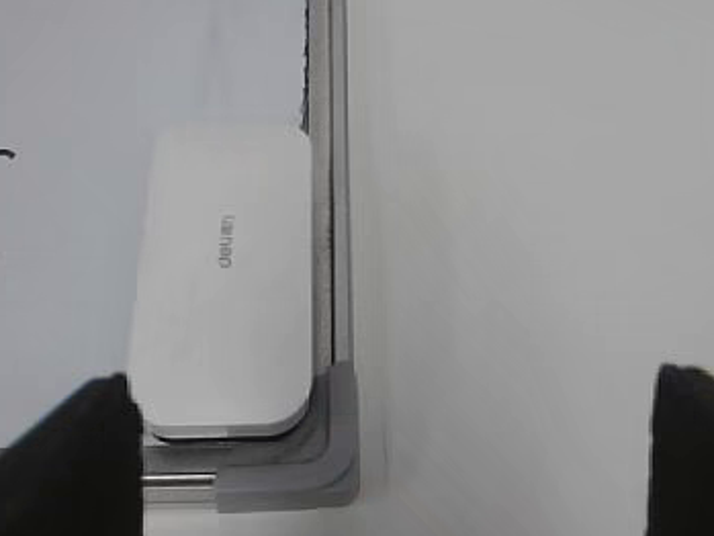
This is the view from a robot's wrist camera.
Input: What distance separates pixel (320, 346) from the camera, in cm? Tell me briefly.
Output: Depth: 36.2 cm.
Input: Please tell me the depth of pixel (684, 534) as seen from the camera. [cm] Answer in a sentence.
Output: That's 11.0 cm.
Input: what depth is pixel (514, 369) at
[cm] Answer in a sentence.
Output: I'd say 37.0 cm.
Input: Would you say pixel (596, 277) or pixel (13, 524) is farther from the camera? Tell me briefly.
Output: Pixel (596, 277), by depth.
